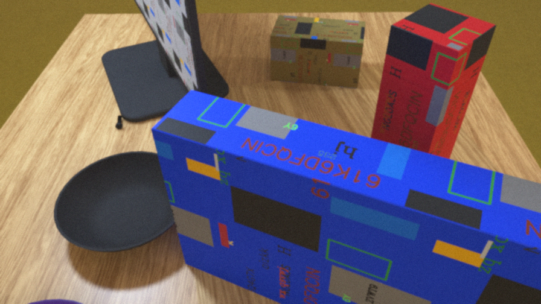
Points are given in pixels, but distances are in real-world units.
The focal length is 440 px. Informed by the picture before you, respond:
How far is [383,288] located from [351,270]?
28mm

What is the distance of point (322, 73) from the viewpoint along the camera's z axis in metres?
0.70

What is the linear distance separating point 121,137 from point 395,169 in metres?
0.44

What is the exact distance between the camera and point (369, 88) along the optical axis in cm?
70.6

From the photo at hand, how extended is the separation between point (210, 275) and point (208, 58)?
0.42m

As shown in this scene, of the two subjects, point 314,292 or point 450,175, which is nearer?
point 450,175

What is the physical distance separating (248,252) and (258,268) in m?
0.02

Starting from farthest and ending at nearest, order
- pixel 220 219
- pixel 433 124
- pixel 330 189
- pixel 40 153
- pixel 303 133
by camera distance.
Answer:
pixel 40 153
pixel 433 124
pixel 220 219
pixel 303 133
pixel 330 189

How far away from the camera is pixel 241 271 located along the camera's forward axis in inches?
16.91

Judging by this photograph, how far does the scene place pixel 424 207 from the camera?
11.12 inches

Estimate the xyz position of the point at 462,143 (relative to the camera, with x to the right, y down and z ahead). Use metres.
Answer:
(0.262, -0.011, 0.606)

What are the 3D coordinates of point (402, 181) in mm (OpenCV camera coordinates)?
(89, 20, 299)

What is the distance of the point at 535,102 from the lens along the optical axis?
2.10m

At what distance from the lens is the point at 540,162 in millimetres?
1803

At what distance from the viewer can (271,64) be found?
707 millimetres

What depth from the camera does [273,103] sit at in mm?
681

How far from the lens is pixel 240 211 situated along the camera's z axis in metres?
0.36

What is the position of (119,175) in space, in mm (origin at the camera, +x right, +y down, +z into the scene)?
(-187, 30, 550)

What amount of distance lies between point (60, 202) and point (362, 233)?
0.35m

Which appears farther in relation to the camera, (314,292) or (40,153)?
(40,153)

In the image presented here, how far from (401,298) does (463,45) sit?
0.22 metres

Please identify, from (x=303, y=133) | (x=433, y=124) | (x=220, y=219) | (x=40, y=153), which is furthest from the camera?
(x=40, y=153)

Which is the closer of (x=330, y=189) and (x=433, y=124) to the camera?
(x=330, y=189)
